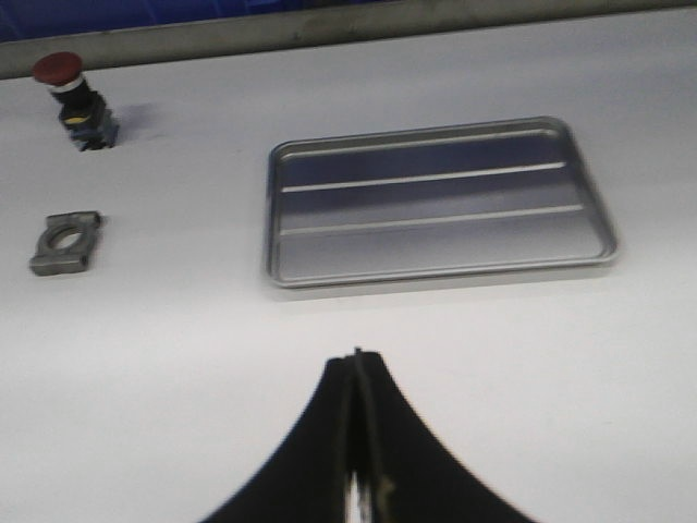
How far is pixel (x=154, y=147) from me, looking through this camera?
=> Approximately 472 millimeters
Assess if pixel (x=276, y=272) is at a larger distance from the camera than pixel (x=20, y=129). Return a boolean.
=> False
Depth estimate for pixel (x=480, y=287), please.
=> Approximately 350 millimeters
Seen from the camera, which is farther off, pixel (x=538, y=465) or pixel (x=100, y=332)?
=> Pixel (x=100, y=332)
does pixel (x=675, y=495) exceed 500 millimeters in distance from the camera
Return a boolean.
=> False
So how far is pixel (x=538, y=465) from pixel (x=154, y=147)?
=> Approximately 386 millimeters
